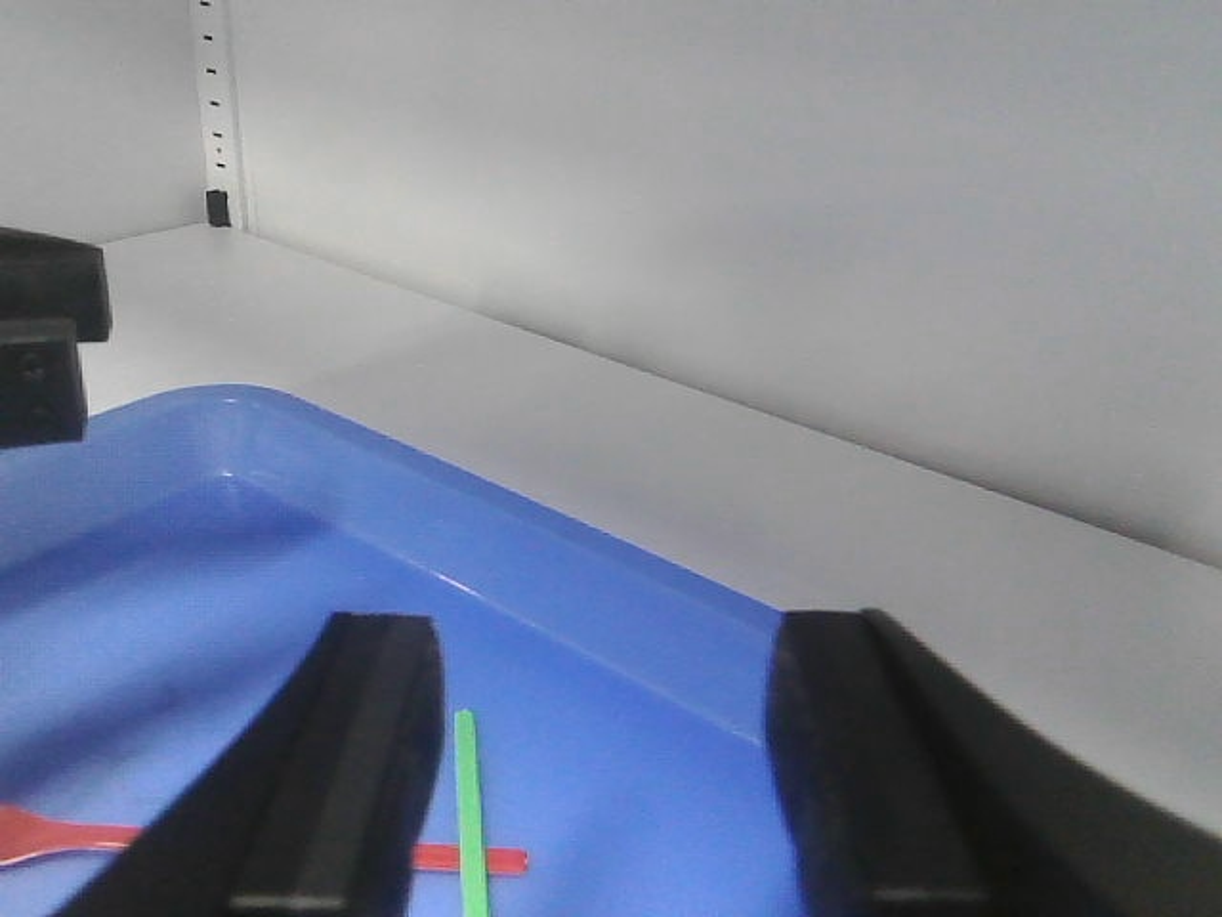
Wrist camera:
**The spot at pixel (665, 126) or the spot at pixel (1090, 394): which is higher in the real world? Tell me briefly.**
It's the spot at pixel (665, 126).

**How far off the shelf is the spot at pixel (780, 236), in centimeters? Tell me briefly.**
It's 8 cm up.

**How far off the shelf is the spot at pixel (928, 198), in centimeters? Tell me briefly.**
Its height is 11 cm.

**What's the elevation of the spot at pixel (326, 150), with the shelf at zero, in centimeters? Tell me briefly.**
Its height is 7 cm.

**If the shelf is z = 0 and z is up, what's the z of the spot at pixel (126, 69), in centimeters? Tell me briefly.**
Its height is 10 cm.

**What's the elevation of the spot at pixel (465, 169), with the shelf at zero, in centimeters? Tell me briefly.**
Its height is 8 cm.

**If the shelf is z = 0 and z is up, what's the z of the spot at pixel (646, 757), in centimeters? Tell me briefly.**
It's 0 cm up.

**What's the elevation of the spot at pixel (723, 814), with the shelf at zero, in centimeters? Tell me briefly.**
Its height is 0 cm.

